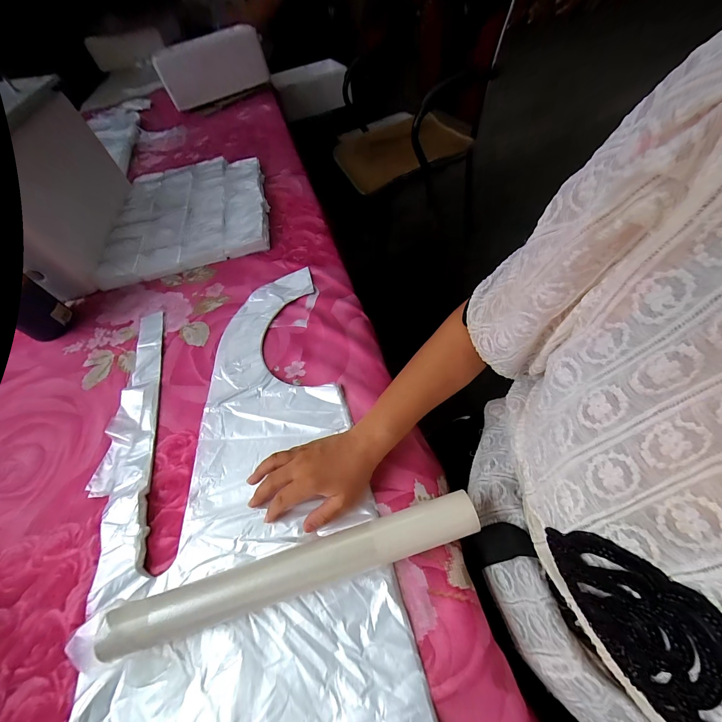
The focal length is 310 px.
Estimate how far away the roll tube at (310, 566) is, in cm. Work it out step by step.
Endpoints: (94, 640), (476, 510)
Physical span ≈ 39.0 cm
Apparent span = √((476 − 94)² + (640 − 510)²) = 404 px
Depth = focal length × physical span / apparent span = 310 × 39.0 / 404 = 29.9 cm
